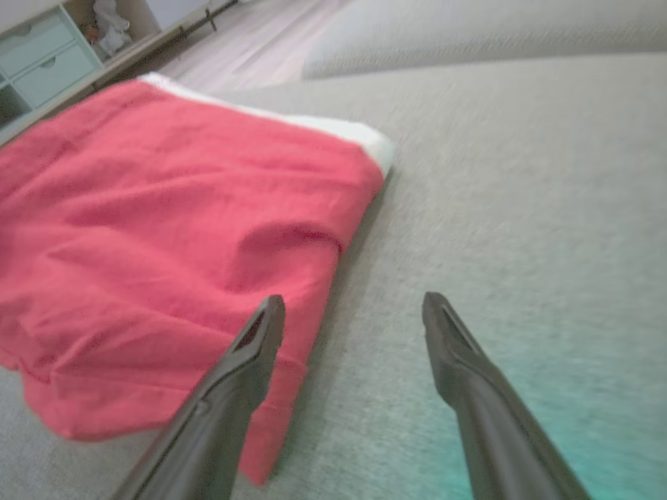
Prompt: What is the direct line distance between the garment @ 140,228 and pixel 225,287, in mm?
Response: 44

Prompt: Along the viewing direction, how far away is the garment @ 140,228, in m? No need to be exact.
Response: 0.14

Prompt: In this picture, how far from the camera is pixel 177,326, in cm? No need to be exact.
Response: 11

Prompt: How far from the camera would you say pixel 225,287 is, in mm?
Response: 124

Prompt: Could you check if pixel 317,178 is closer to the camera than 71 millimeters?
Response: No

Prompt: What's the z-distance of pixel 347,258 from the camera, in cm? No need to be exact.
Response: 16

